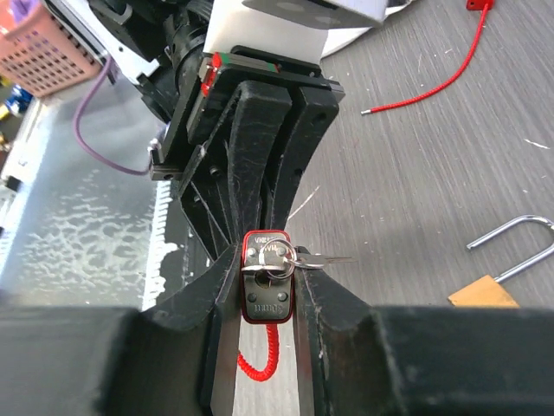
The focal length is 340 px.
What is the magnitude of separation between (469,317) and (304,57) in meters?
0.15

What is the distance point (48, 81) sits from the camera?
0.84 m

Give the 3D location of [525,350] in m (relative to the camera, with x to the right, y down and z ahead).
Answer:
(0.024, 0.013, 0.032)

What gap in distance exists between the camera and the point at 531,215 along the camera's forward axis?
0.34 metres

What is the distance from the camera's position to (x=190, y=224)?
20.7 cm

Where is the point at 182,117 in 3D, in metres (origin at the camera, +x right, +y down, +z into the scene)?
(-0.045, -0.047, 0.170)

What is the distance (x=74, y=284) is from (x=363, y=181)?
1.526 feet

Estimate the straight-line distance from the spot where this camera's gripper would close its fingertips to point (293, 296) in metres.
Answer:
0.03

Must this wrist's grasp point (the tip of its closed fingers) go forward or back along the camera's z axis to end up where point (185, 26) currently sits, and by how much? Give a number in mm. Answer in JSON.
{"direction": "forward", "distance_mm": 45}

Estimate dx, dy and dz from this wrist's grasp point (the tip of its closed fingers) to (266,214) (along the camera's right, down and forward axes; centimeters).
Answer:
(-0.1, -1.6, 3.0)

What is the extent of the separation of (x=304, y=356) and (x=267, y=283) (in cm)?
3.3

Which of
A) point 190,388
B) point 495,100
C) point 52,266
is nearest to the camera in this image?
point 190,388

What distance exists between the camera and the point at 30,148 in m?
0.79

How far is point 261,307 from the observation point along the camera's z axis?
0.389 ft

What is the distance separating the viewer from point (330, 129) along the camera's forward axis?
487mm

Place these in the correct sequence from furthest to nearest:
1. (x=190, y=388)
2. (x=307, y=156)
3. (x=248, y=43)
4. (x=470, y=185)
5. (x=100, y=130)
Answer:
(x=100, y=130) → (x=470, y=185) → (x=307, y=156) → (x=248, y=43) → (x=190, y=388)

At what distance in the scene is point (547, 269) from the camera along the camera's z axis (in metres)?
0.32

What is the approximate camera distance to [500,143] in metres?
0.39

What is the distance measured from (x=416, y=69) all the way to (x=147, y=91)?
0.37 meters

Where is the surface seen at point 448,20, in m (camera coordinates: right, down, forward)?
(0.261, -0.283, 0.497)

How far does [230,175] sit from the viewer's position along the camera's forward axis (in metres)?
0.16

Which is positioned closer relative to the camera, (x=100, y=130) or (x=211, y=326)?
(x=211, y=326)

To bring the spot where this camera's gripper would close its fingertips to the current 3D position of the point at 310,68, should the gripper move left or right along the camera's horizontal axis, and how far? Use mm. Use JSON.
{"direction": "right", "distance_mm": 21}

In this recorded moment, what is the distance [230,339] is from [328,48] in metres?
0.55

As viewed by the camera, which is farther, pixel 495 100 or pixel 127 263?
pixel 127 263

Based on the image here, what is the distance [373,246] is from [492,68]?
0.931 feet

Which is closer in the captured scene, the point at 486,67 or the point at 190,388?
the point at 190,388
